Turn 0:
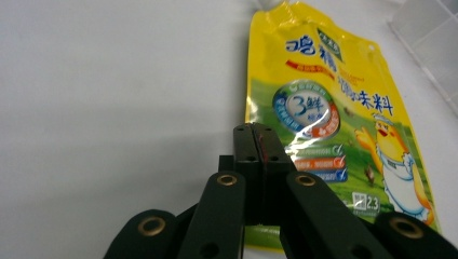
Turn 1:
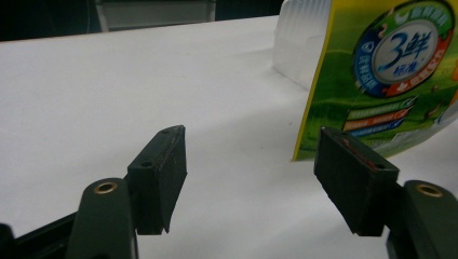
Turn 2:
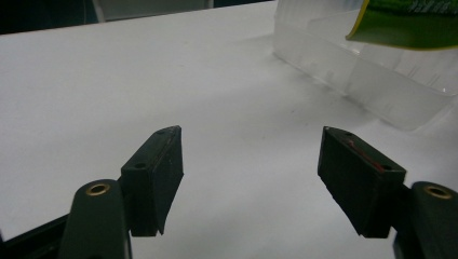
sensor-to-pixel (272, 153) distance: 20.8 cm.
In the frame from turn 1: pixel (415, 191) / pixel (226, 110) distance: 21.6 cm.
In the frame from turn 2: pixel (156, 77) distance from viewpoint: 28.2 cm.
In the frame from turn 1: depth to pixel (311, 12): 36.3 cm.
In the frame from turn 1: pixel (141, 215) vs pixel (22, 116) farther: Pixel (22, 116).
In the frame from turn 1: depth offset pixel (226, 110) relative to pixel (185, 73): -5.2 cm.
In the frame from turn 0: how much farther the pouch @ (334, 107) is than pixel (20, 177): 6.2 cm.
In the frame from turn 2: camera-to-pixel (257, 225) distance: 16.1 cm.
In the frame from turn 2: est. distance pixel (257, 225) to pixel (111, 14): 170.4 cm.
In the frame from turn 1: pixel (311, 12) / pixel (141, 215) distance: 39.1 cm.
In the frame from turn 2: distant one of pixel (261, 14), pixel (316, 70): Pixel (261, 14).
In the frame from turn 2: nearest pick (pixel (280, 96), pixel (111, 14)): Pixel (280, 96).
